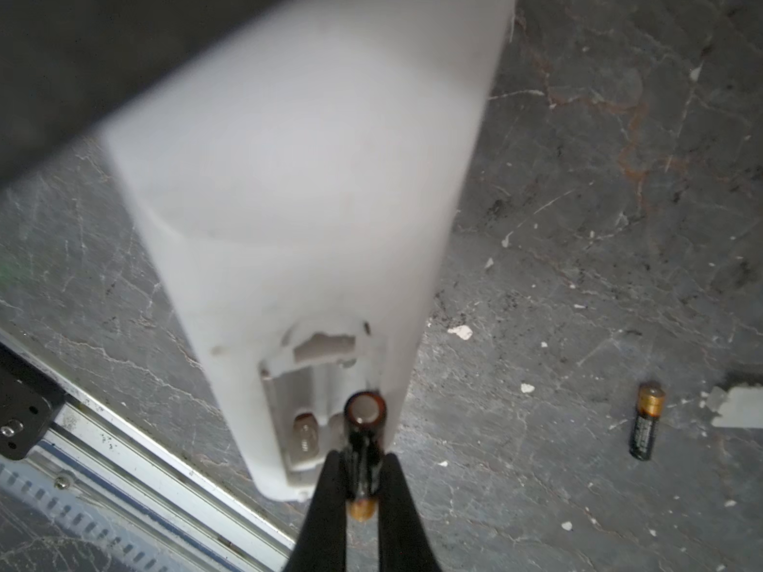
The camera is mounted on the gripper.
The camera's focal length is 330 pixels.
Question: Would a gripper entering from the left border of the photo reach the spare battery near <646, 420> sooner than one entering from the right border?
Answer: No.

Question: A rope from the camera is just long enough to reach the spare battery near <646, 420>. Would it reach the remote near <304, 191> too?
Answer: Yes.

Question: To shift the view from the spare battery near <646, 420> toward the spring near <304, 436>, should the camera pan right or left?
Answer: Left.

